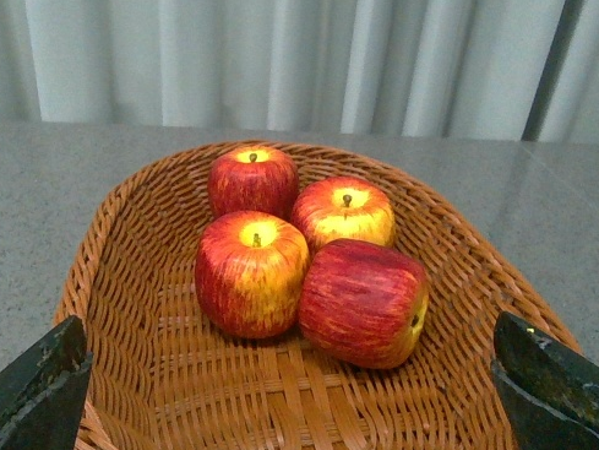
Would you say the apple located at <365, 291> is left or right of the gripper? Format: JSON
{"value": "right"}

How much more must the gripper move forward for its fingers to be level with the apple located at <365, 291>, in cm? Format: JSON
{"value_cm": 11.5}

